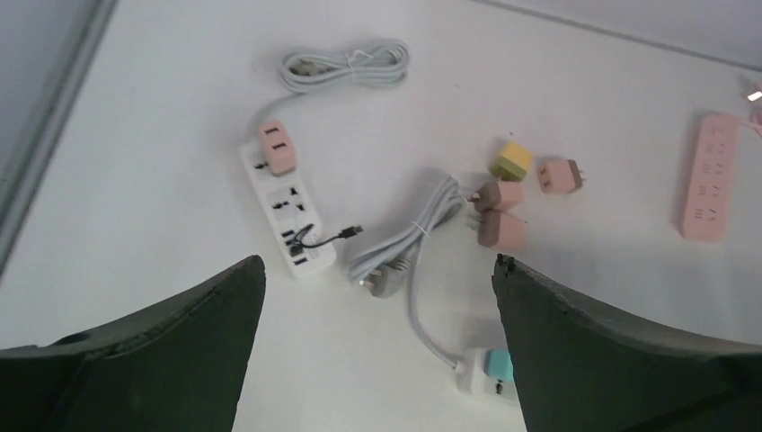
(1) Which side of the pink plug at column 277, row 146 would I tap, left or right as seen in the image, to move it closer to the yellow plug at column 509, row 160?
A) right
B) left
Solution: B) left
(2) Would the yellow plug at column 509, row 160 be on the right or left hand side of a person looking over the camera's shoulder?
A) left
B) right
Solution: B) right
